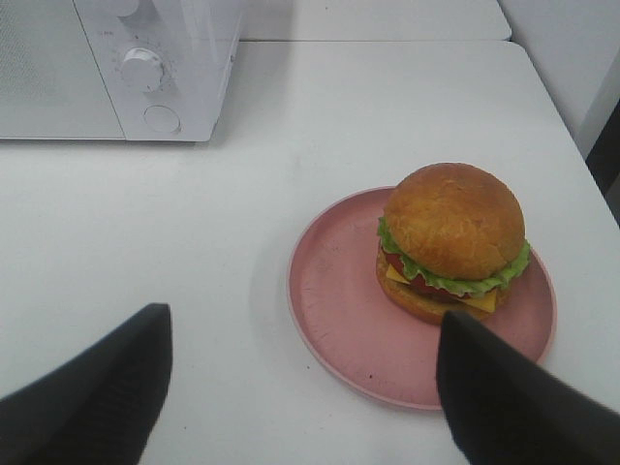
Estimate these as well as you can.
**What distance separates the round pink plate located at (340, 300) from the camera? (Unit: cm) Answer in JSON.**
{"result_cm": 39.1}

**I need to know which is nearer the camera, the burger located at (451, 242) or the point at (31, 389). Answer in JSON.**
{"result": "point at (31, 389)"}

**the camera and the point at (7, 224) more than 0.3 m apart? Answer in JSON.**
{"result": true}

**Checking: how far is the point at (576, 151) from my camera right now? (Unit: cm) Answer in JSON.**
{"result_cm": 51.6}

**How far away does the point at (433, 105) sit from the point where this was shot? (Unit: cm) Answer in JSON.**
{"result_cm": 57.8}

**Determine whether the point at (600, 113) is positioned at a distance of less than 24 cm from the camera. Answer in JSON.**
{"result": false}

